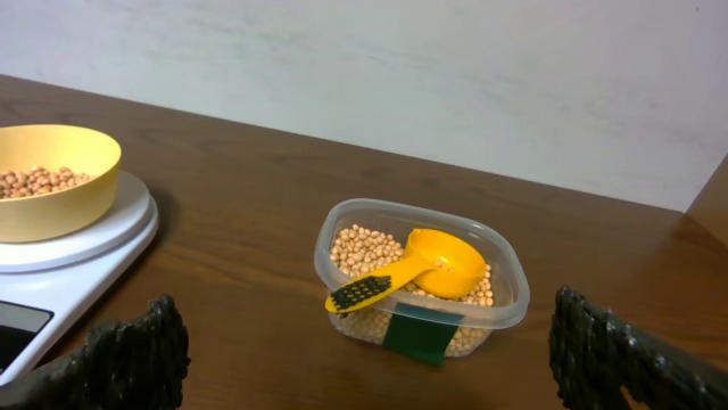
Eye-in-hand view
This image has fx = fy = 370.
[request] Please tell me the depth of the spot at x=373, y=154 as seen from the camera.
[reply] Maybe 0.600 meters.
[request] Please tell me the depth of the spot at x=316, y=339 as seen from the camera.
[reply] Maybe 0.282 meters.
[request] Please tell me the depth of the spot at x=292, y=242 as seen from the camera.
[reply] Maybe 0.375 meters.
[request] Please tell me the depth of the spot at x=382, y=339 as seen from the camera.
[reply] Maybe 0.280 meters.
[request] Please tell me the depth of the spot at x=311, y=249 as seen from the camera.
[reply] Maybe 0.370 meters.
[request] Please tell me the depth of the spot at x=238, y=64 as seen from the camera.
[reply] Maybe 0.561 meters.
